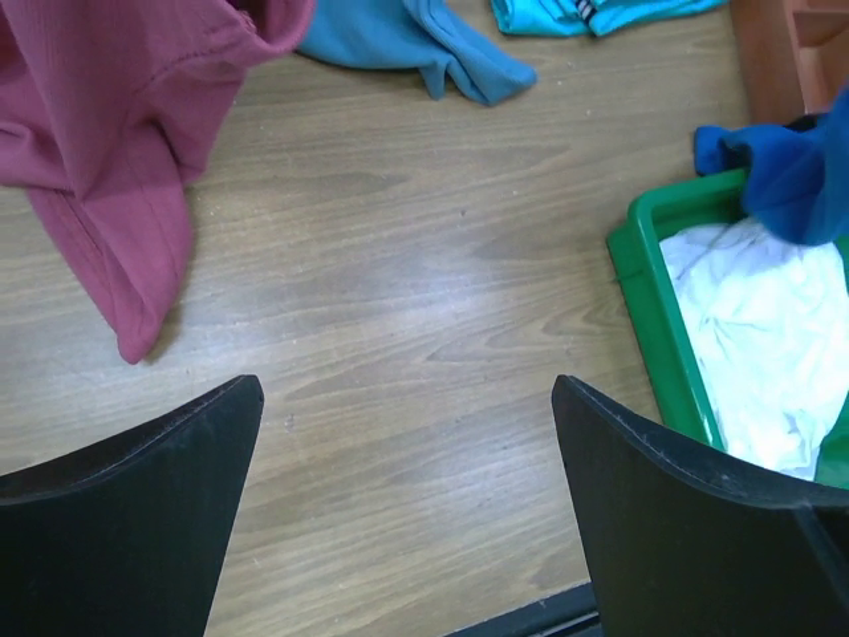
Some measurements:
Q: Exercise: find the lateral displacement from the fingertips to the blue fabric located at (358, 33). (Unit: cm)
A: 4.0 cm left.
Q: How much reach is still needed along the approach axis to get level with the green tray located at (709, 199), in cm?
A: Approx. 23.5 cm.
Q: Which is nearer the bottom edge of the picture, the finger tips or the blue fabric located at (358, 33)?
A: The finger tips.
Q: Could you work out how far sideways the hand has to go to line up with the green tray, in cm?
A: 21.5 cm right.
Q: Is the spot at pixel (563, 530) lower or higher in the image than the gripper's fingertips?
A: Lower.
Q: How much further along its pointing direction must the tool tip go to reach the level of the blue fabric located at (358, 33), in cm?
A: Approx. 29.4 cm.
